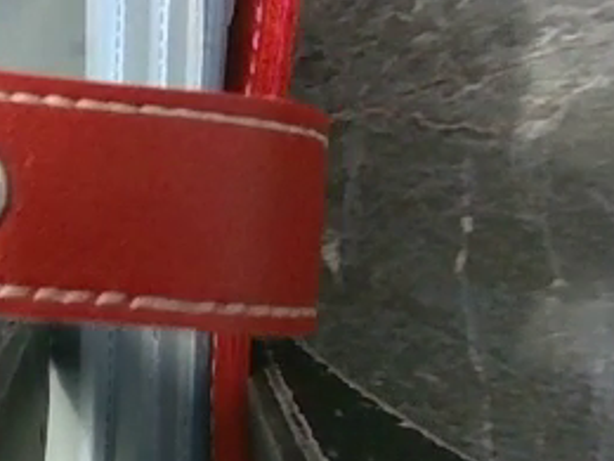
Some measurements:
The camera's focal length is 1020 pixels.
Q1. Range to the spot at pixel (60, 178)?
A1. Around 0.095 meters

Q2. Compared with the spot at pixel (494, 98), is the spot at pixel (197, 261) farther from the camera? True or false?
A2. False

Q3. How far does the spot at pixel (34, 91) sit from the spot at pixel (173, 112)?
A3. Around 0.014 meters

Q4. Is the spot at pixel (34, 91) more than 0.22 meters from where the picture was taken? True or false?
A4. False

